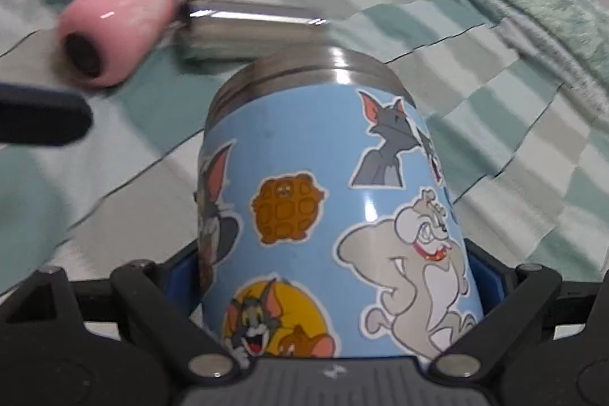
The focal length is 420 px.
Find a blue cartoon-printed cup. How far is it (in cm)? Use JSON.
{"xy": [330, 241], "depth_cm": 8.6}
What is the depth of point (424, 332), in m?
0.078
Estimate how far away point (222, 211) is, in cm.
9.9
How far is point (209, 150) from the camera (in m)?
0.113
